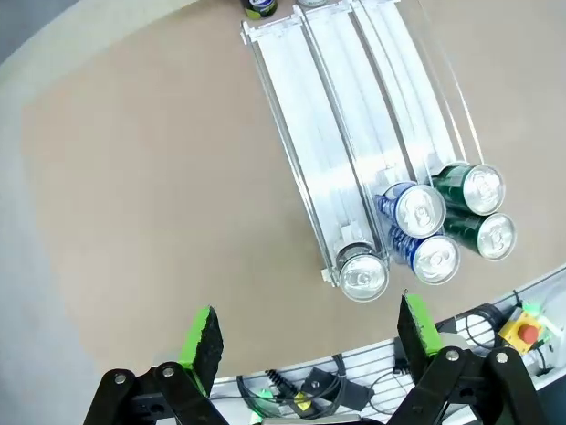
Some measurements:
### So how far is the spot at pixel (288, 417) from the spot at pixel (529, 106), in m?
My estimate is 0.765 metres.

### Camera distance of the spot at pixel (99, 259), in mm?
504 millimetres, roughly.

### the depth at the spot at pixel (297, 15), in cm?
I'd estimate 41.3 centimetres.

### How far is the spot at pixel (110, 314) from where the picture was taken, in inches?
I'd say 20.3 inches.

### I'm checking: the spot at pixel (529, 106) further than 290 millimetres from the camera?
yes

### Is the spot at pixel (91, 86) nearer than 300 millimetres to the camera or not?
no

